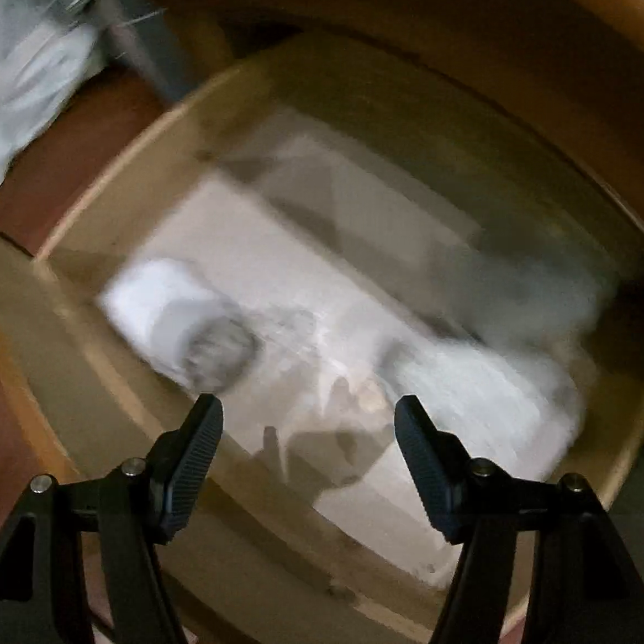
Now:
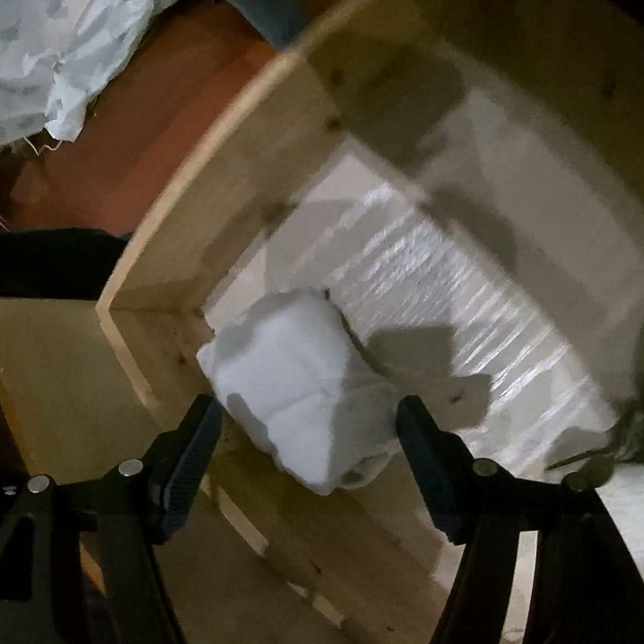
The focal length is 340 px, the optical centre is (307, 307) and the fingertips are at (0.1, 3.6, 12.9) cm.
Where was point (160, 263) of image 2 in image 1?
[84, 235]
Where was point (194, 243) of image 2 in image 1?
[107, 226]
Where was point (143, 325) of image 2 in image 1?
[69, 280]
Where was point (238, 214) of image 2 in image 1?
[137, 209]
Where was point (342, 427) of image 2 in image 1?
[203, 340]
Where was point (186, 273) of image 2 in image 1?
[99, 248]
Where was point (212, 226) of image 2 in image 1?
[120, 216]
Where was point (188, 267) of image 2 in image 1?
[100, 244]
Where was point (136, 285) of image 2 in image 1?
[67, 247]
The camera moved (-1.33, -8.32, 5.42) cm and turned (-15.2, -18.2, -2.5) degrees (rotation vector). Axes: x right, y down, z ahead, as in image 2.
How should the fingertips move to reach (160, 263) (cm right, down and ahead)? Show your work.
Same point in image 1: (84, 235)
Lens distortion: too large to triangulate
Depth: about 14.8 cm
Right of the camera: about -6.9 cm
Down from the camera: about -2.1 cm
Offset = (right, down, depth) - fingertips = (-6.9, -2.1, 14.8) - (0.1, 3.6, 12.9) = (-7.0, -5.7, 1.9) cm
Would closing now pinch that exact spot? no
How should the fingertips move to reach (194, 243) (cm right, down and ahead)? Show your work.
Same point in image 1: (107, 226)
Lens distortion: too large to triangulate
Depth: about 15.4 cm
Right of the camera: about -5.4 cm
Down from the camera: about -3.0 cm
Offset = (right, down, depth) - fingertips = (-5.4, -3.0, 15.4) - (0.1, 3.6, 12.9) = (-5.5, -6.6, 2.5) cm
Would closing now pinch that exact spot? no
